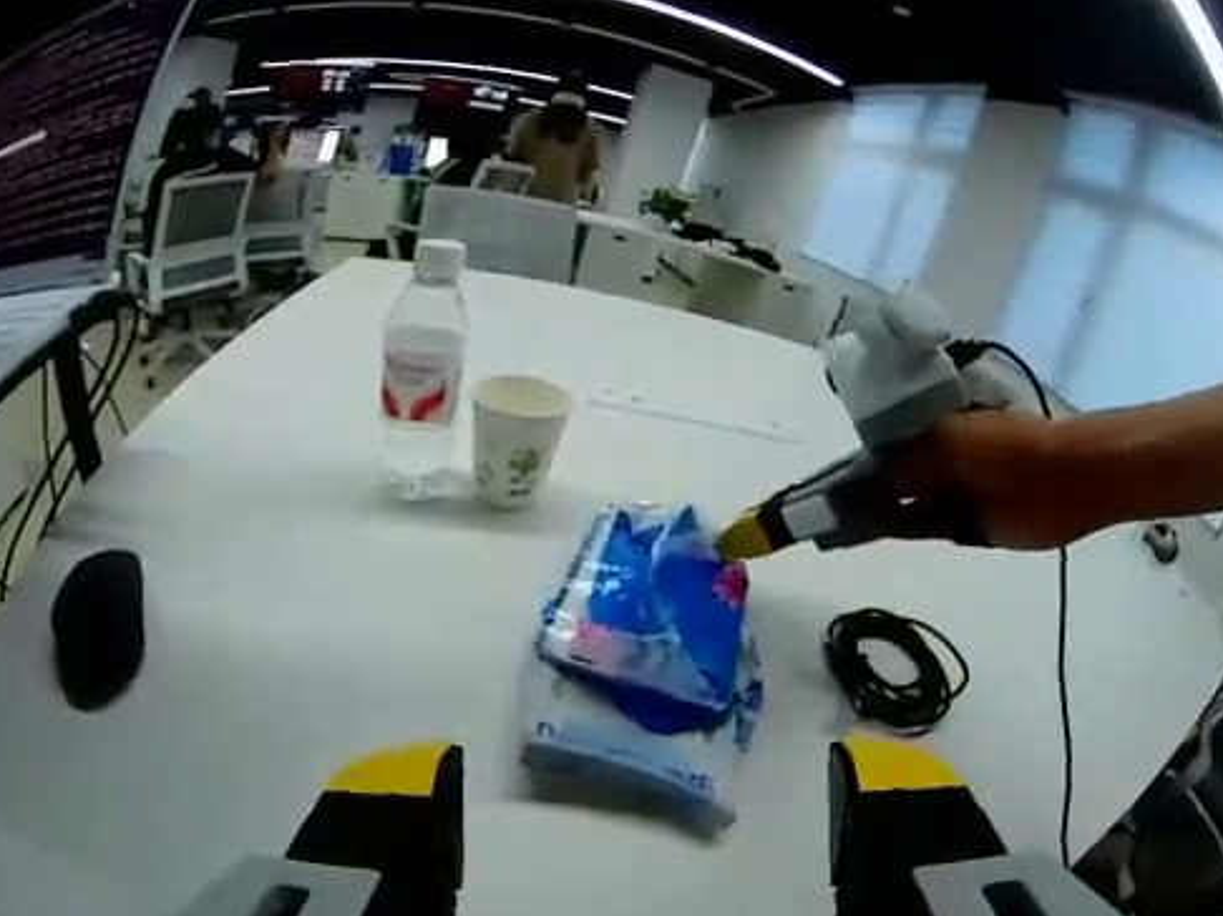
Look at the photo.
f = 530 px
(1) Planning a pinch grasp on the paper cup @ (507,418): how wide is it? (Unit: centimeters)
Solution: 5.6 centimeters.
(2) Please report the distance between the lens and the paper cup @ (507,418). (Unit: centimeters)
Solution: 32.3 centimeters.
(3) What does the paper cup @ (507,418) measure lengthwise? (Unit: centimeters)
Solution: 9.6 centimeters.
